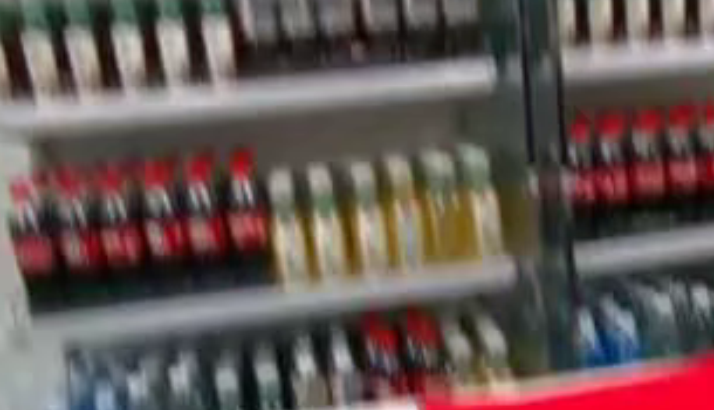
<question>What's the z-distance of the surface at [263, 406] from the camera in metres? Tell me briefly.</question>
<answer>It's 1.15 m away.</answer>
<question>Please tell me the depth of the surface at [448, 226] as seen from the camera. In metres, please. Tell me briefly.</question>
<answer>I'd say 1.37 m.</answer>
<question>In this picture, how far from the camera is the surface at [5, 268] in metres? Tell me briefly.</question>
<answer>Approximately 1.42 m.</answer>
<question>Compute the depth of the surface at [680, 268] in camera coordinates. In metres, please. Tell me briefly.</question>
<answer>About 1.48 m.</answer>
